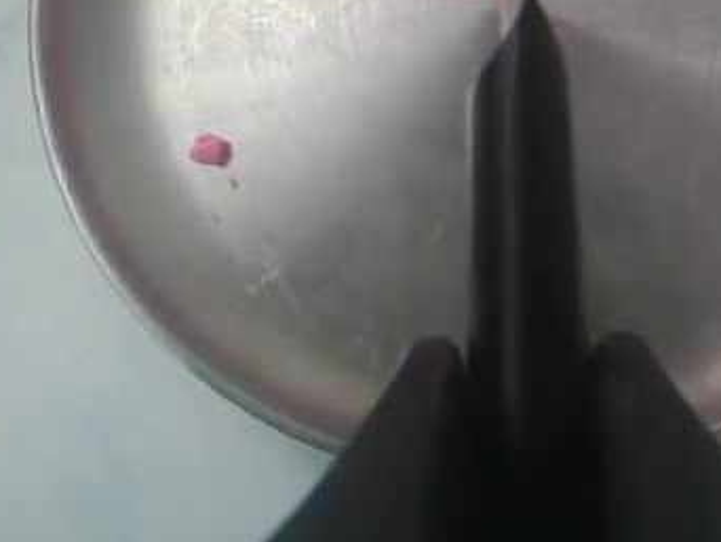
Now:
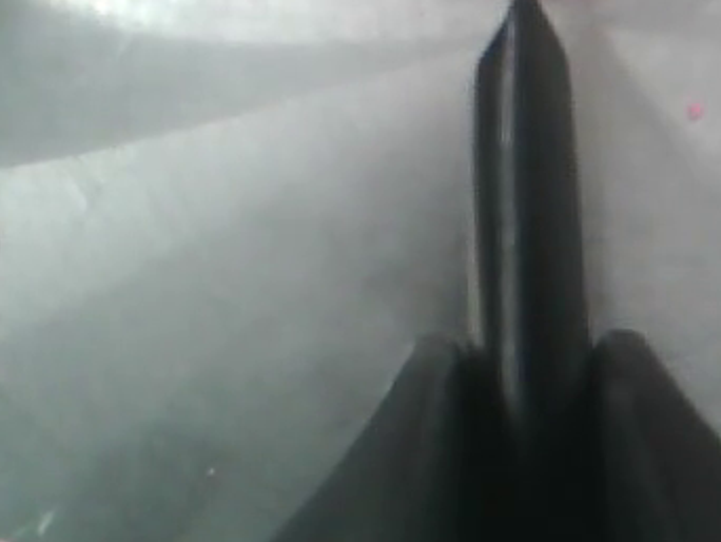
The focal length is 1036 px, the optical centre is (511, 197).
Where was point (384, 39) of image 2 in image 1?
[416, 22]
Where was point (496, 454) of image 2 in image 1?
on the gripper
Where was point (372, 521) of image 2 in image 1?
on the gripper
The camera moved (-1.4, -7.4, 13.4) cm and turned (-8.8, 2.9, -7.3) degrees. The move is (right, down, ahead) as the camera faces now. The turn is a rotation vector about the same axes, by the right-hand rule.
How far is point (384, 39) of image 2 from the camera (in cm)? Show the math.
Same point in image 1: (416, 22)
Lens distortion: small
Without the rotation = (416, 22) rotated by (8.8, -2.9, 7.3) degrees = (393, -163)
Shift in y = -163 − 39 = -202 px
Pixels from centre = -163 − 197 = -360 px
Depth = (focal length × move down − pixels from centre × move ahead) ÷ shift = (1036 × (-7.4) − (-360) × 13.4) ÷ (-202) = (-7666.4 − (-4824)) ÷ (-202) = -2842.4 ÷ (-202) = 14.1 cm
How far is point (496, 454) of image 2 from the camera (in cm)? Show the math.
Same point in image 1: it moves with the camera, so can't triangulate
Depth ≈ 9.3 cm
